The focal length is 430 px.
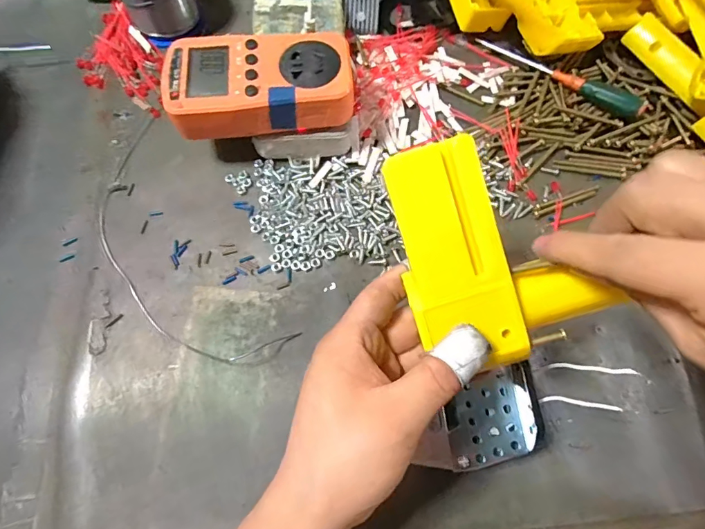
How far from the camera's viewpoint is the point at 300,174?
334mm

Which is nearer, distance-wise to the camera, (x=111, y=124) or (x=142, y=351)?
(x=142, y=351)

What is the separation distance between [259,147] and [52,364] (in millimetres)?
205

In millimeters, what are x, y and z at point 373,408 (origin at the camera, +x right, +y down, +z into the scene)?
(9, 61, 180)

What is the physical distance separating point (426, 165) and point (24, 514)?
0.986 feet

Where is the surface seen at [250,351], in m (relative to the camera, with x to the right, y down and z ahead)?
(-0.069, 0.059, 0.288)

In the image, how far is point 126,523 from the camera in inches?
9.74

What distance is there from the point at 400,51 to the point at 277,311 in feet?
0.83

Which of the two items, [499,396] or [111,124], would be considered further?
[111,124]

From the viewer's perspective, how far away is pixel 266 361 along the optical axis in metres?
0.29

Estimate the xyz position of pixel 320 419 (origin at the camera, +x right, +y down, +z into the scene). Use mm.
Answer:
(-13, 65, 180)

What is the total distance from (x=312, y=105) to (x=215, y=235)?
0.388 feet

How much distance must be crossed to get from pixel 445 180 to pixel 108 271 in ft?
0.81

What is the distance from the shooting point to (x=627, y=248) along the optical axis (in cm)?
16.2

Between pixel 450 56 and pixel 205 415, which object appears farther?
pixel 450 56

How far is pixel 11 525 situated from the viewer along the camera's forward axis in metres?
0.25

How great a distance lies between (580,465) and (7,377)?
37.2 cm

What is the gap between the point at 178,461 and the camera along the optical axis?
0.26 m

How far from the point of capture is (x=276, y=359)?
0.942ft

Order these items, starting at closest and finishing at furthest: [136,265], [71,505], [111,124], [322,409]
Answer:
[322,409]
[71,505]
[136,265]
[111,124]

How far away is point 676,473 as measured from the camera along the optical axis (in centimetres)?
26.9

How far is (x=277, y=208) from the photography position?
322 mm

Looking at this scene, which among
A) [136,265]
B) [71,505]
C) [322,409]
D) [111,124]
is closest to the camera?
[322,409]
